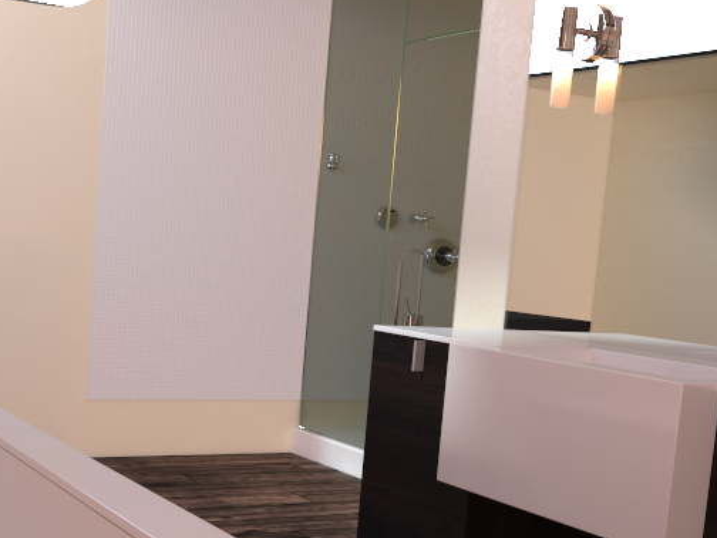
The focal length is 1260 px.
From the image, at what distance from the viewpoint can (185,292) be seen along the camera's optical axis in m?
5.78

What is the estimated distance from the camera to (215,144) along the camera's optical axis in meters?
5.82

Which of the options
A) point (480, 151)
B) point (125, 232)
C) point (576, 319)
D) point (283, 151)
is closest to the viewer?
point (576, 319)

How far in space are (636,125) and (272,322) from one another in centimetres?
355

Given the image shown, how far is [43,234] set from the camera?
214 inches

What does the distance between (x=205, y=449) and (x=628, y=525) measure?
13.6ft

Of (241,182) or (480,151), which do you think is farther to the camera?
(241,182)

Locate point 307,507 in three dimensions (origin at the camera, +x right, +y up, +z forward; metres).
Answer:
(-0.20, -0.92, 4.84)

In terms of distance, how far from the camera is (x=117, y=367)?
5635 mm

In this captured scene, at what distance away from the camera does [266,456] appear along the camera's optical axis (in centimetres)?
596

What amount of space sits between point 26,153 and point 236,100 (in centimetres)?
100

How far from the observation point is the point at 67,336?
552 cm

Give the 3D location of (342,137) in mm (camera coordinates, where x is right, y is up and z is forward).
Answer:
(-75, 602, 5910)

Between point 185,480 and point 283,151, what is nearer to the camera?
point 185,480

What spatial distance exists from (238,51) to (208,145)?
1.48ft

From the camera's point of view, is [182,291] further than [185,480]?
Yes

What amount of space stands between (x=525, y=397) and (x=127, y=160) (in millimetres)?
3742

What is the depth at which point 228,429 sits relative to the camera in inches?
234

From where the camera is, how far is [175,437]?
19.0ft

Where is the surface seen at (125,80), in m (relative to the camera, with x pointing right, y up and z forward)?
(-1.01, 0.81, 5.60)

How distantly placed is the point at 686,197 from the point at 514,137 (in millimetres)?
618

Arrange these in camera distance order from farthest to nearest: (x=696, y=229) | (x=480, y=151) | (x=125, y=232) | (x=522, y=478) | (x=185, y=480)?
(x=125, y=232)
(x=185, y=480)
(x=480, y=151)
(x=696, y=229)
(x=522, y=478)

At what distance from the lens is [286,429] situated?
609 cm
